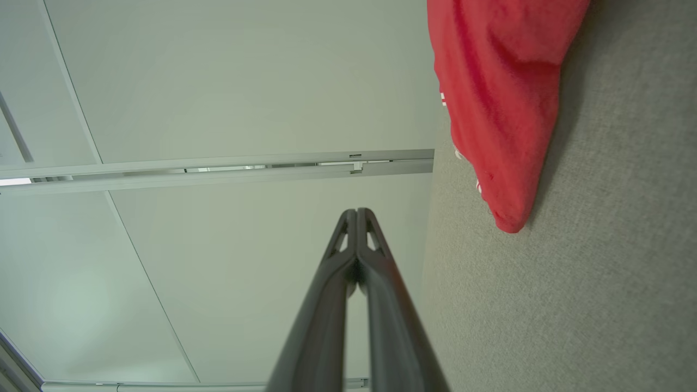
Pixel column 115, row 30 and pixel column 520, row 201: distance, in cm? 87.9 centimeters
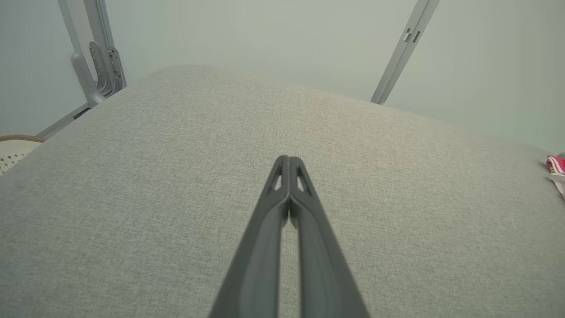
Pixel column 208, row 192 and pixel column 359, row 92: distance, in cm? 70.4 centimeters
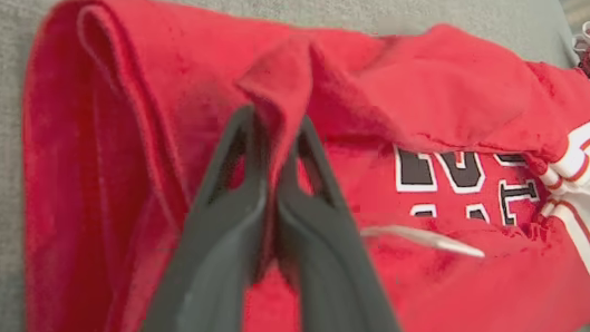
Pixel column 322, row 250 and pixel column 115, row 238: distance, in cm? 5.8 centimeters
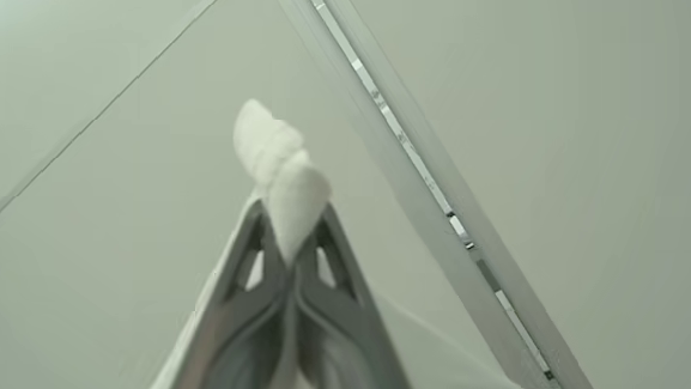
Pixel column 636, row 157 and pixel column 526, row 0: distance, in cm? 19.9 centimeters
